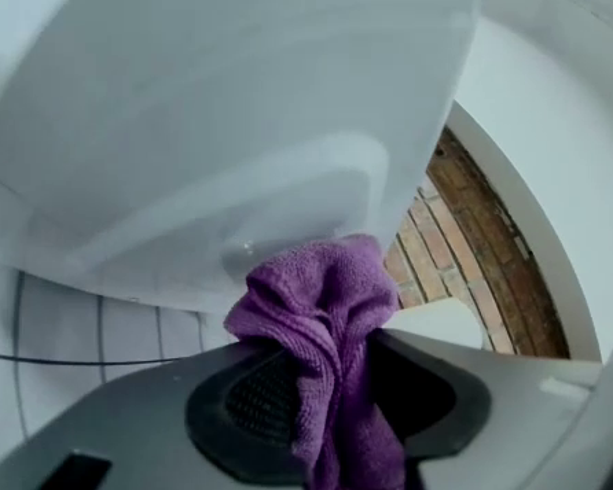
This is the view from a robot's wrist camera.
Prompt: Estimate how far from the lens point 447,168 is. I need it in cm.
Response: 51.2

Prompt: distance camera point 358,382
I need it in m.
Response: 0.081

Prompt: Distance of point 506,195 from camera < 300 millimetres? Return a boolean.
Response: False

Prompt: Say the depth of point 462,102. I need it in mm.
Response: 419

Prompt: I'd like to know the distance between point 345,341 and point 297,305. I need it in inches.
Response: 1.1

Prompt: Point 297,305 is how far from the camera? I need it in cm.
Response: 8.2

